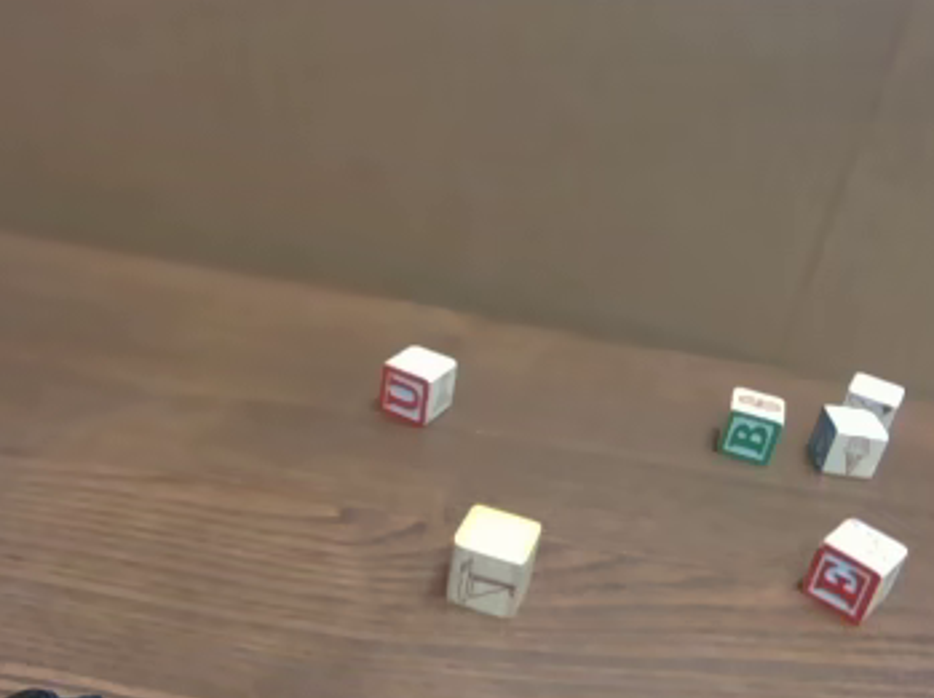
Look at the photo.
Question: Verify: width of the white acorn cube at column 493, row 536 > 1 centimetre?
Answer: yes

